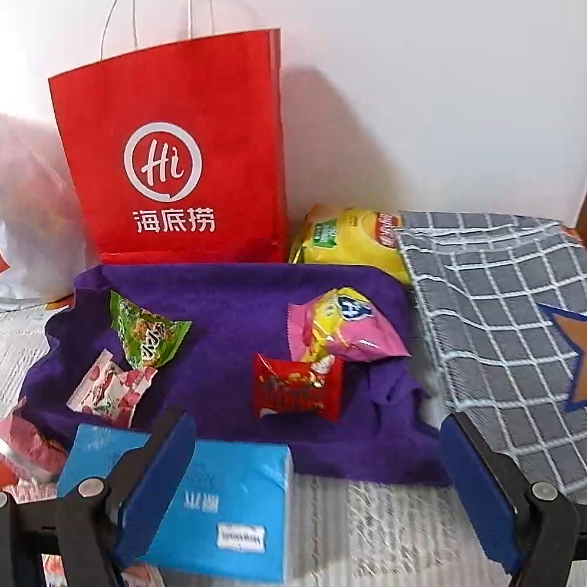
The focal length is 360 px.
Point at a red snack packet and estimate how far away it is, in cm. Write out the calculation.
Position in the image: (284, 386)
Edge pixels: (253, 386), (341, 388)
Size in pixels = √((341 − 253)² + (388 − 386)²) = 88 px
Actual size ≈ 6.8 cm
Distance = focal length × actual size / size in pixels = 360 × 6.8 / 88 = 27.8 cm
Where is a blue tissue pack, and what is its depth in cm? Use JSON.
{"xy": [226, 522], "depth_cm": 17.3}
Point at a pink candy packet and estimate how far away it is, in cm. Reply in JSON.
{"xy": [108, 392], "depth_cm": 26.1}
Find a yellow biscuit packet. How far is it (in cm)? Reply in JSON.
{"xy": [353, 237], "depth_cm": 39.9}
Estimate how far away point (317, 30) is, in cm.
31.1
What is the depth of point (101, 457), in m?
0.191
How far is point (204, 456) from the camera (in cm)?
20.0
